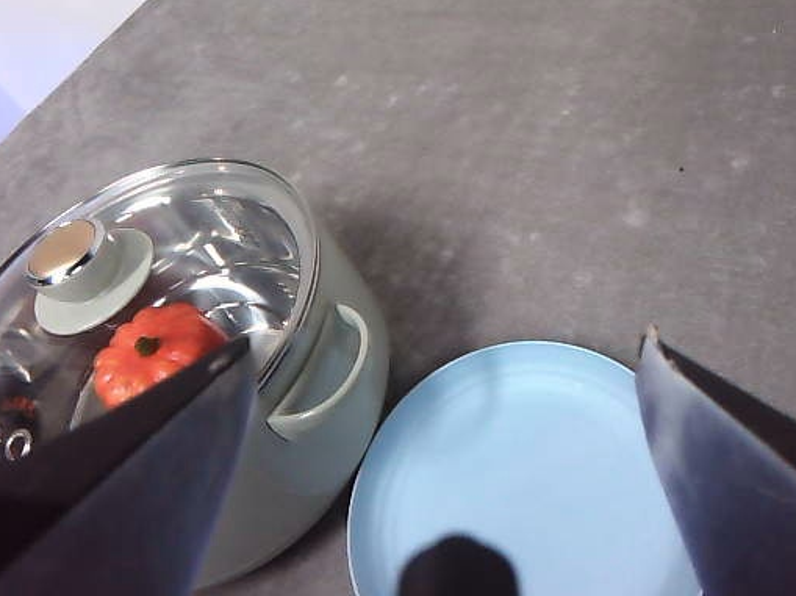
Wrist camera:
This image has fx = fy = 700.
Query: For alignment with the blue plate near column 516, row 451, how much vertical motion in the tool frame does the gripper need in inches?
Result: down by 8.4in
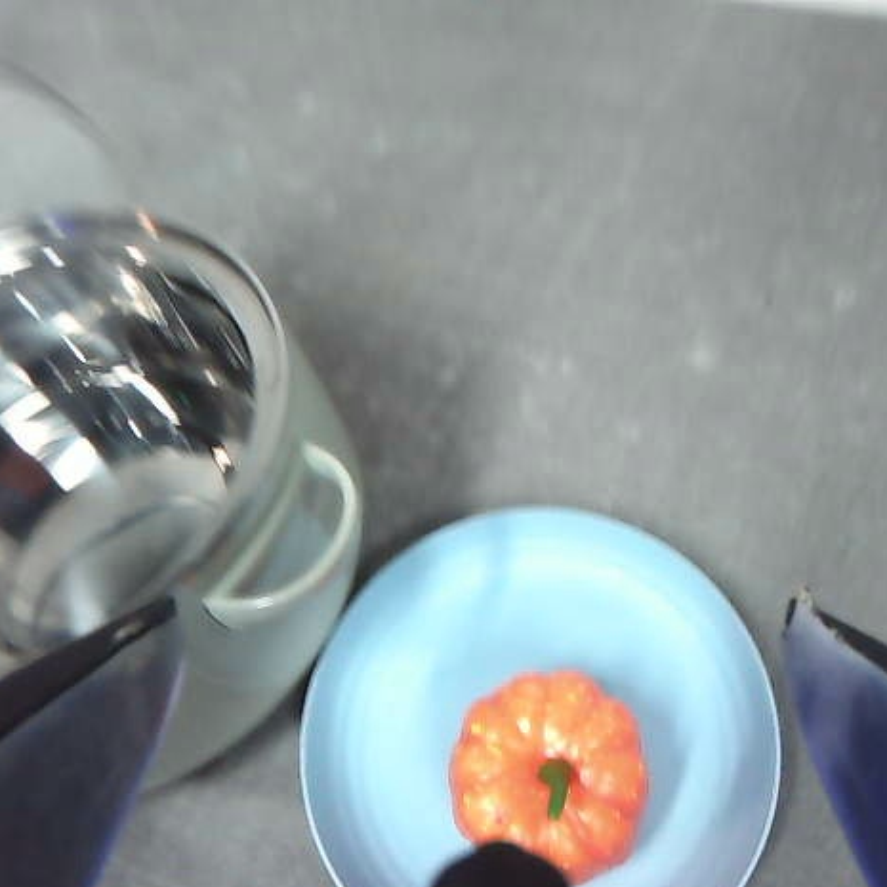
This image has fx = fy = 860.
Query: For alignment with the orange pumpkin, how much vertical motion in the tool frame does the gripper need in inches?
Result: down by 6.0in
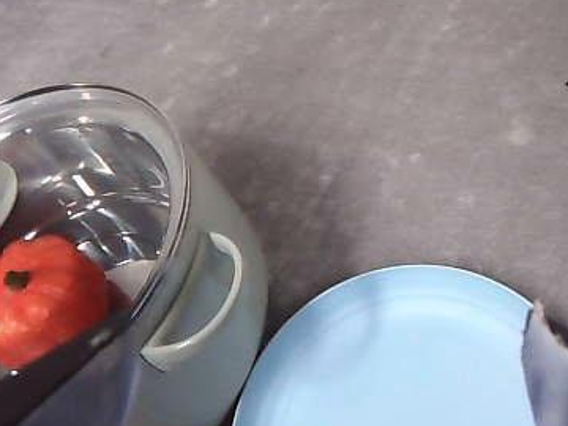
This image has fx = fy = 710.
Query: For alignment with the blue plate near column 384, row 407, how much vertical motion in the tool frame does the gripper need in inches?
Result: down by 7.7in
